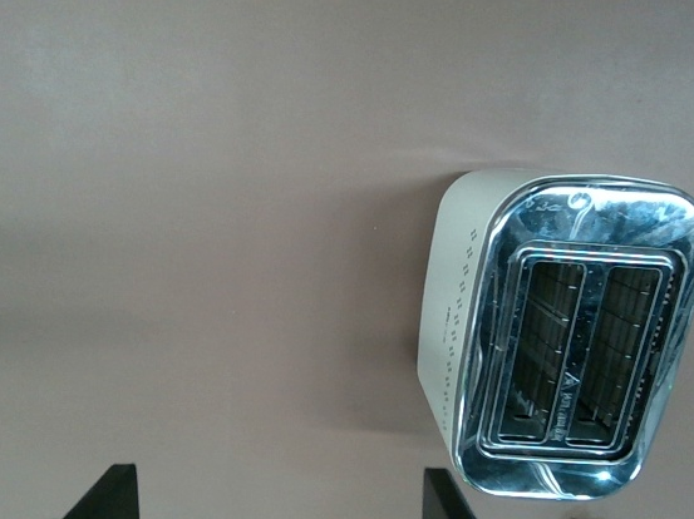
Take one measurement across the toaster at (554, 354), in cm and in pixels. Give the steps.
Real size ≈ 24.0 cm
Edge pixels: (537, 497), (577, 176)
Size in pixels = √((577 - 537)² + (497 - 176)²) = 323 px
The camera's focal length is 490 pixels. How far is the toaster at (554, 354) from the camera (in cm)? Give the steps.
Depth = focal length · real size / size in pixels = 490 · 24.0 / 323 = 36.4 cm
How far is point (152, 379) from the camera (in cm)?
55.0
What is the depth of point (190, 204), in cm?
49.2
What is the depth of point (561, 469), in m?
0.368
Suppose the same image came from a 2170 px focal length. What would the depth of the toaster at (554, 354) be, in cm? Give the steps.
Depth = focal length · real size / size in pixels = 2170 · 24.0 / 323 = 161.2 cm
